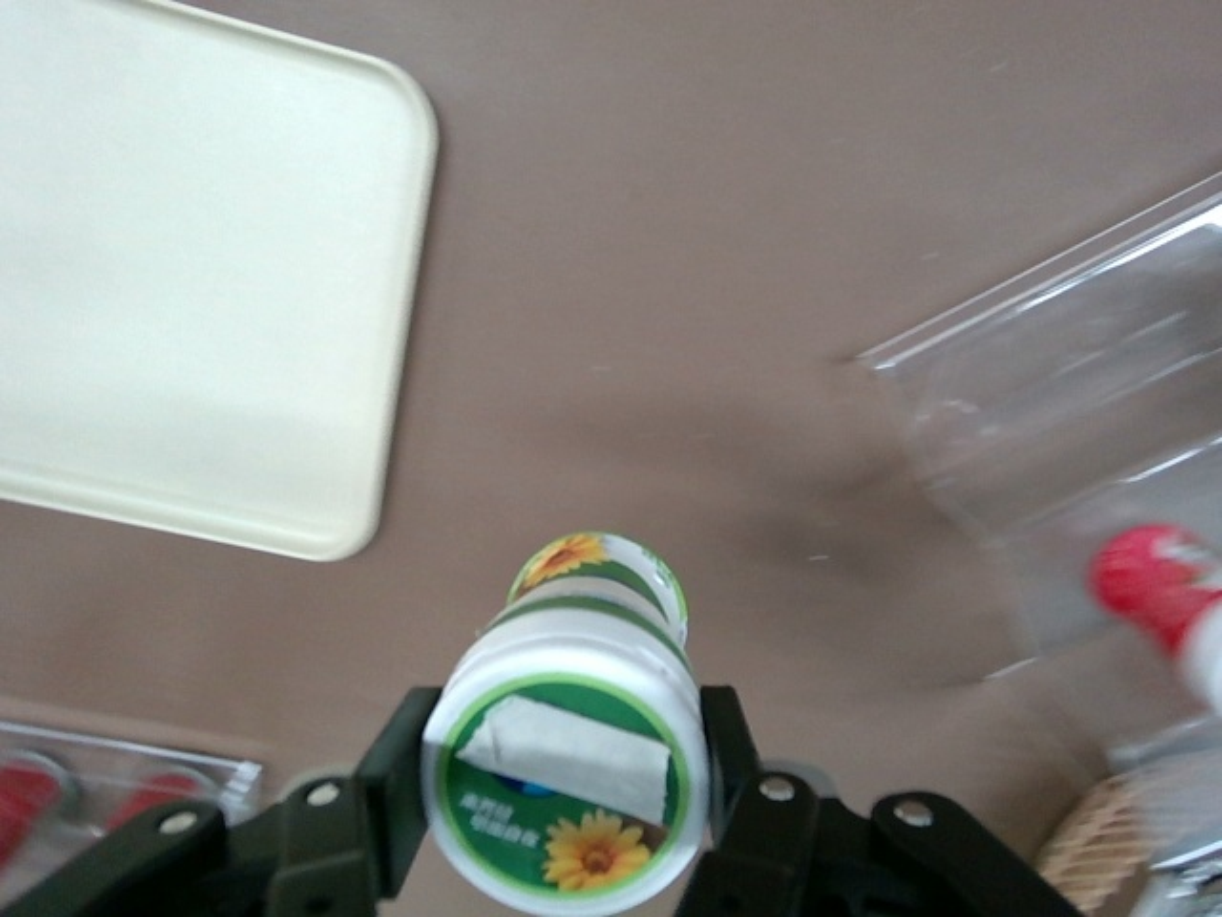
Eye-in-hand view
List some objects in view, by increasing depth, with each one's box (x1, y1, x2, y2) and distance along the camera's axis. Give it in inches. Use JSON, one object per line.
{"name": "red white bottle", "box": [1090, 523, 1222, 713], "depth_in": 12.4}
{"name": "white tray", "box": [0, 0, 435, 560], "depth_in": 14.8}
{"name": "clear plastic bin", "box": [863, 176, 1222, 653], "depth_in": 16.6}
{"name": "red white bottle", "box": [107, 766, 218, 831], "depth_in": 17.8}
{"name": "clear plastic bin", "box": [0, 722, 263, 906], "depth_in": 18.0}

